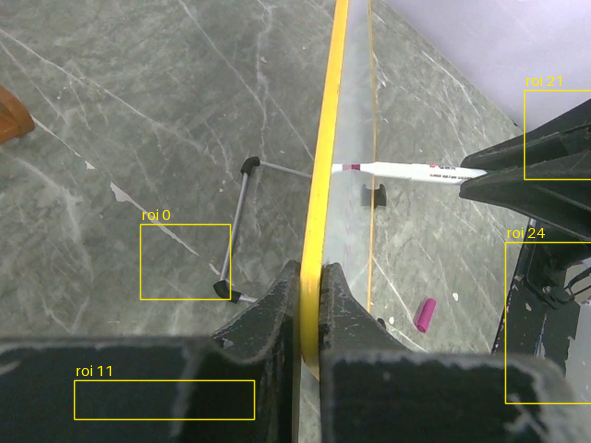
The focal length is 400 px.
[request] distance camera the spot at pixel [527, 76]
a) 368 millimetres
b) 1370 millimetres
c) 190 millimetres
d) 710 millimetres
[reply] d) 710 millimetres
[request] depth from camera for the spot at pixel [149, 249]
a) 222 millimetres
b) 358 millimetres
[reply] b) 358 millimetres
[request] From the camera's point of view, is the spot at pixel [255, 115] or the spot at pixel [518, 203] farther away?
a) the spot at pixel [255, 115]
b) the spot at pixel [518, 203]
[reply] a) the spot at pixel [255, 115]
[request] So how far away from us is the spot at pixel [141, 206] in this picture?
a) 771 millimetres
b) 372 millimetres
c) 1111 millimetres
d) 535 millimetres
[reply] b) 372 millimetres
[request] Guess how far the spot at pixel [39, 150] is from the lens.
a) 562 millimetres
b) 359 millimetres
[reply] b) 359 millimetres
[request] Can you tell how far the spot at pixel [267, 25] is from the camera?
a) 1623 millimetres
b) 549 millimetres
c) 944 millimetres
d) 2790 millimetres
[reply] b) 549 millimetres
